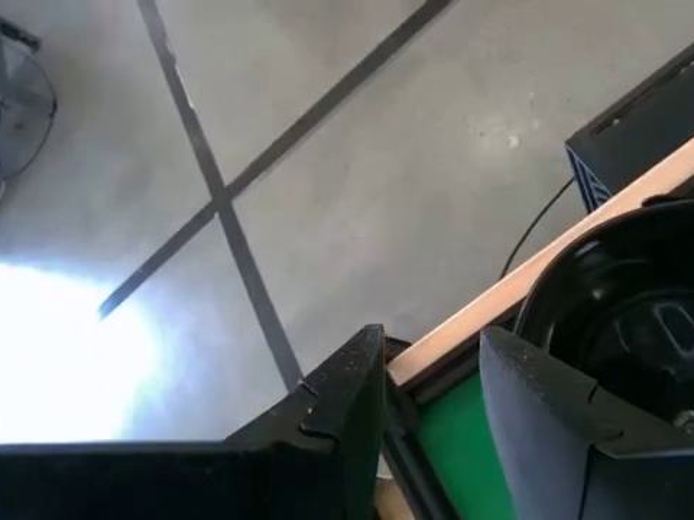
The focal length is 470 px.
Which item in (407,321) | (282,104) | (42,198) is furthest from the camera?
(42,198)

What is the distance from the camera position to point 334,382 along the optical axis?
7.6 cm

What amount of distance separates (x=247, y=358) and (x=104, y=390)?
2.511ft

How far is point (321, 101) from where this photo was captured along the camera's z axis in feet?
5.26

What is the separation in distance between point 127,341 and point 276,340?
755 mm

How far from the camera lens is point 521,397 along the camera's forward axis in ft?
0.25

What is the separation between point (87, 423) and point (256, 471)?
7.356 ft

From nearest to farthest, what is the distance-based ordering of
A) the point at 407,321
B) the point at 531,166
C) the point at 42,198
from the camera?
the point at 531,166 < the point at 407,321 < the point at 42,198

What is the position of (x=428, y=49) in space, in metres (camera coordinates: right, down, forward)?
(0.250, -0.640, 1.407)

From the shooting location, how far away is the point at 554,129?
3.748 ft

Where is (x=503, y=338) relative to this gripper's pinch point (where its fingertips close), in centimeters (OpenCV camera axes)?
(1.2, -0.4, -1.4)

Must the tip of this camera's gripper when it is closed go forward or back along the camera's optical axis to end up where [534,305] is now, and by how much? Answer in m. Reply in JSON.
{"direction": "forward", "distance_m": 0.095}

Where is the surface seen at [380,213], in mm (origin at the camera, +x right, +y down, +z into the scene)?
(103, -138, 1376)

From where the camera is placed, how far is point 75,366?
2.06m

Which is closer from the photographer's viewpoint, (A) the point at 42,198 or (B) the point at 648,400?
(B) the point at 648,400

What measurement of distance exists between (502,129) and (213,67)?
4.239 ft

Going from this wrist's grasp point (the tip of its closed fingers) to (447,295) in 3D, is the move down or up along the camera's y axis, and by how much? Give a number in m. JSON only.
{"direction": "down", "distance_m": 0.072}

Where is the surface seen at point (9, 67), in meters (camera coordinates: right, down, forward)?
(-1.841, -1.059, 2.743)

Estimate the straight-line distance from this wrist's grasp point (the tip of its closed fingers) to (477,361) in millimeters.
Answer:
224

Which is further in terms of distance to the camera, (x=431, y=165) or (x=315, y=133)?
(x=315, y=133)

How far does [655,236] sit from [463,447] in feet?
0.62

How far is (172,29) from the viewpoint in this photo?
7.176ft

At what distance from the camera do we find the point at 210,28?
80.11 inches

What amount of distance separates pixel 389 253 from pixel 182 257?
2.891 ft

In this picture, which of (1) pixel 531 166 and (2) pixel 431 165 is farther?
(2) pixel 431 165

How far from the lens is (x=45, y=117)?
8.664 ft

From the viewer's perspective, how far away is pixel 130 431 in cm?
178.5
